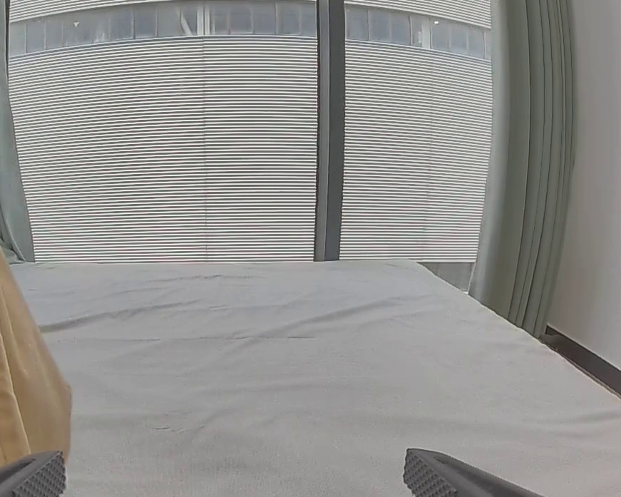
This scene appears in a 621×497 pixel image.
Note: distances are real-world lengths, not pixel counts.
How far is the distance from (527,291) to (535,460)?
1.369 metres

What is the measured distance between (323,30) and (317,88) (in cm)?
24.4

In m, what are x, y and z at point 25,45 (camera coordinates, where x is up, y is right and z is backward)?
(0.903, -1.169, -1.167)

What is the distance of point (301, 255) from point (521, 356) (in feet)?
3.470

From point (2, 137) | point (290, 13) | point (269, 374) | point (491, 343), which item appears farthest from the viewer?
point (290, 13)

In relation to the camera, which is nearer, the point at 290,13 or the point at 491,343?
the point at 491,343

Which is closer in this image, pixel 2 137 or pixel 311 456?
pixel 311 456

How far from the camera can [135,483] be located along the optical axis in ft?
1.229

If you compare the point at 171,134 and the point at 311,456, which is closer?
the point at 311,456

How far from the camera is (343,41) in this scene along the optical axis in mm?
1390

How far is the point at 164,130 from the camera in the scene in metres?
1.417

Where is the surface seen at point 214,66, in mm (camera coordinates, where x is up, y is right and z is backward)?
(762, -372, -1417)

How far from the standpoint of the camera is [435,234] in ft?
5.419

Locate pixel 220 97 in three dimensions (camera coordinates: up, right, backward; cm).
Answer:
(63.5, -35.5, -145.1)

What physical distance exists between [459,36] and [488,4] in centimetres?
26.6

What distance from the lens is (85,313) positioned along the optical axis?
85.3cm

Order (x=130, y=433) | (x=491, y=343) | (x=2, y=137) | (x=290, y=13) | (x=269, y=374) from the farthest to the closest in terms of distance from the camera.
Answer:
(x=290, y=13)
(x=2, y=137)
(x=491, y=343)
(x=269, y=374)
(x=130, y=433)

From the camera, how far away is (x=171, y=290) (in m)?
1.076

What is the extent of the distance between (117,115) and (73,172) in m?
0.312

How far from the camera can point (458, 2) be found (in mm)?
1490

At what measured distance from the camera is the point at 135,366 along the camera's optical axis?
639 millimetres

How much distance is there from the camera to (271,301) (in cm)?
103.4

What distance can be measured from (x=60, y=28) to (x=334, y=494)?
1819mm
